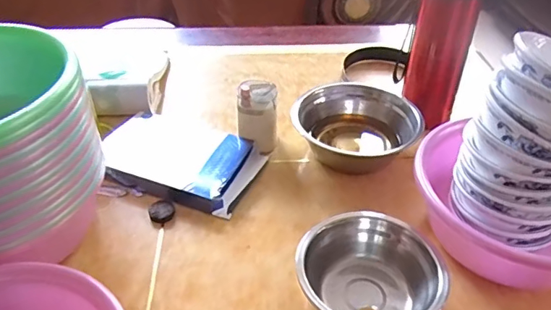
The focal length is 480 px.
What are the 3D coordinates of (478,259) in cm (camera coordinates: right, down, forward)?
(21.1, 10.8, 50.3)

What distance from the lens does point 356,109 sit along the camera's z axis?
0.672 metres

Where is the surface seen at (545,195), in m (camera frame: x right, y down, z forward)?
(0.247, 0.037, 0.442)

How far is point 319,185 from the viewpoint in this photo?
0.615 metres

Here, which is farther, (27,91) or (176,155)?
(176,155)

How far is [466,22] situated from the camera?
24.46 inches

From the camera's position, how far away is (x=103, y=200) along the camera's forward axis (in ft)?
1.936

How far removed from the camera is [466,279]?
1.630 feet

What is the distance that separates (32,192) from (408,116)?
46.4 centimetres

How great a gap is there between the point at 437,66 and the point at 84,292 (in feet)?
1.734

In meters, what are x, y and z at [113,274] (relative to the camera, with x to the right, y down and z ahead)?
(-0.170, 0.125, 0.507)

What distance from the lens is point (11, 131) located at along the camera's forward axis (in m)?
0.398

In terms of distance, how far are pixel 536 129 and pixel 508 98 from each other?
35mm

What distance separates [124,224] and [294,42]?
54.9 centimetres

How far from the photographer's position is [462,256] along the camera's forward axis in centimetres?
51.0

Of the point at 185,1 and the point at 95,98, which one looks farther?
the point at 185,1

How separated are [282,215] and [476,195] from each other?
0.212m

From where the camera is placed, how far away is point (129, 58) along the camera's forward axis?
0.857 m

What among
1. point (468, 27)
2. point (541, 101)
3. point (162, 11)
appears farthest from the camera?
point (162, 11)

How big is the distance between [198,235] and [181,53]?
457 mm

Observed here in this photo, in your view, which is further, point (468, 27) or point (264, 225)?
point (468, 27)

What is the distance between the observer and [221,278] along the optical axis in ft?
1.635

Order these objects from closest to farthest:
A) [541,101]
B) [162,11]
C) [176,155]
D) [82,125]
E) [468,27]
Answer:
[541,101], [82,125], [468,27], [176,155], [162,11]
